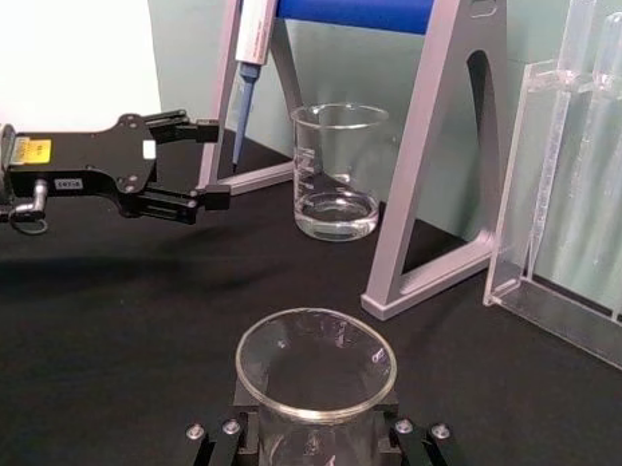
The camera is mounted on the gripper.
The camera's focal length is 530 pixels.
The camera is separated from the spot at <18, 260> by 48.1 centimetres.
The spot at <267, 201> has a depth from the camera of 60.5 centimetres.
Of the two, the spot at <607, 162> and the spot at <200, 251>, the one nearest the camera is the spot at <607, 162>.
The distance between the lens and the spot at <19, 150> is 35.1 centimetres.
